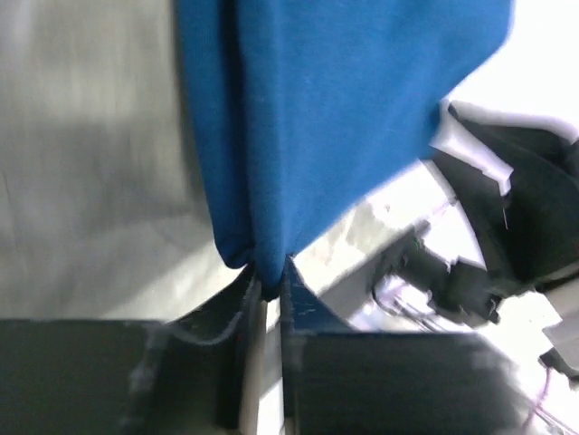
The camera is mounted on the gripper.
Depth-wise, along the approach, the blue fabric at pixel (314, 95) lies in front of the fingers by 5.3 cm.
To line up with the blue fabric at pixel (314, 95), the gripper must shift right.
